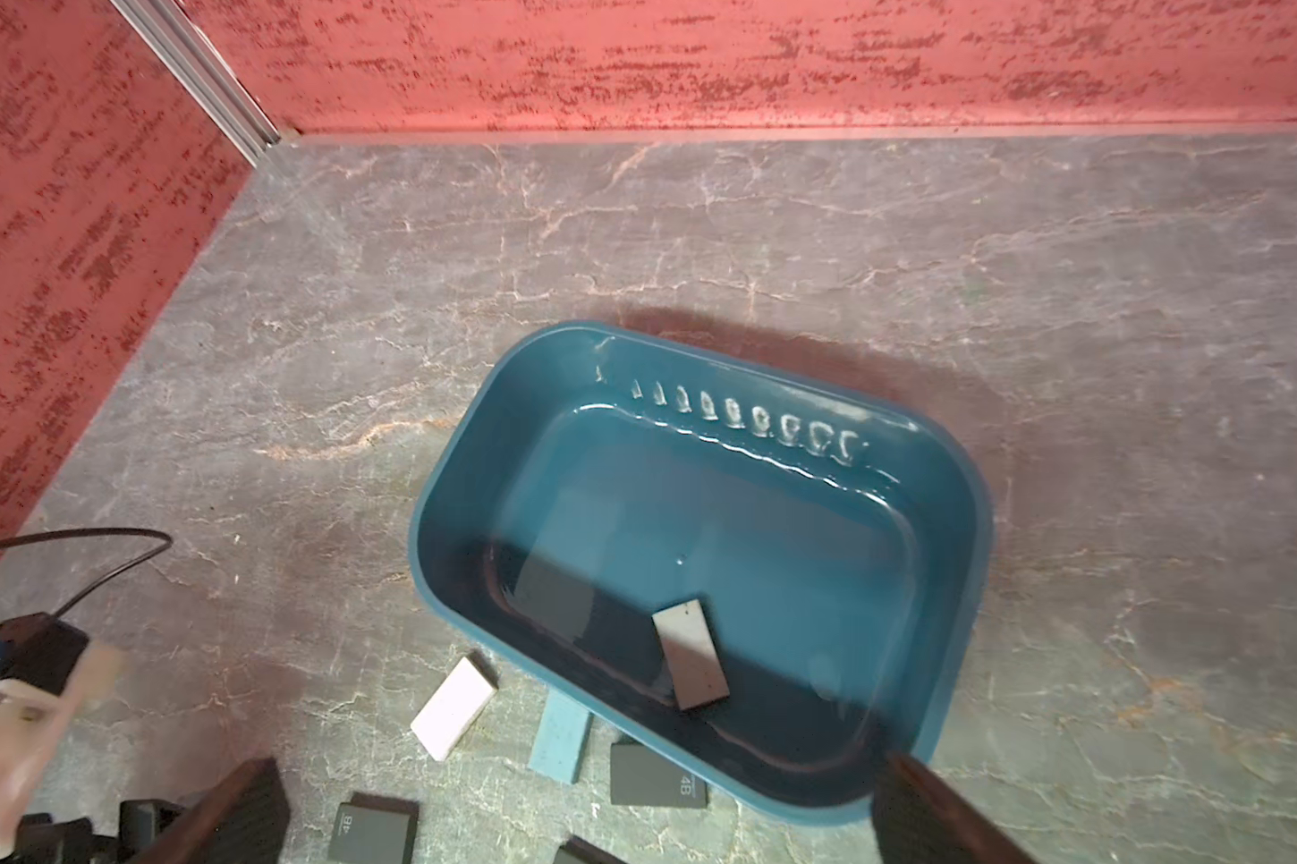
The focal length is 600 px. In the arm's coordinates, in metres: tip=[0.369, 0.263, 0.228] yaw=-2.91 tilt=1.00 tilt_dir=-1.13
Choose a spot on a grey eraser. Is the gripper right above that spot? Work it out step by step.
Grey eraser: at (649, 782)
Going straight down, the gripper lands at: (725, 809)
Error right in the image: about -0.032 m
Error up in the image: about 0.011 m
Image right, in the arm's axes = (cos(yaw), sin(yaw)) = (cos(-2.91), sin(-2.91)) = (-0.973, -0.230)
Image up, in the arm's axes = (-sin(yaw), cos(yaw)) = (0.230, -0.973)
Move = error right * image right + error up * image up = -0.032 * (-0.973, -0.230) + 0.011 * (0.230, -0.973) = (0.034, -0.003) m
Target = tip + move = (0.369, 0.263) + (0.034, -0.003) = (0.403, 0.260) m
Distance to move = sqrt(0.034^2 + (-0.003)^2) = 0.034 m
Lined up (within 0.02 m)? 0.034 >= 0.02, so no
